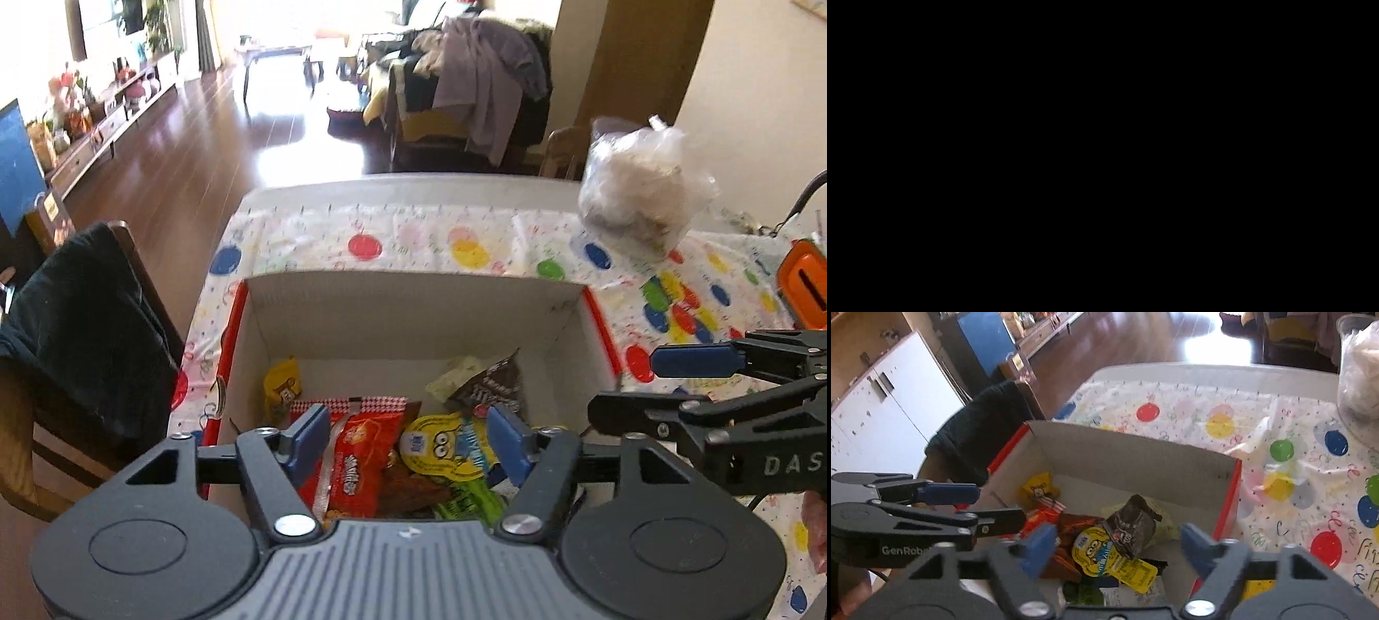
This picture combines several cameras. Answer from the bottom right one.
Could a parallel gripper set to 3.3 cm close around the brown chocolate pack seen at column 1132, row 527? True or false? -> False
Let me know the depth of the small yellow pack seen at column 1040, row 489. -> 37.4 cm
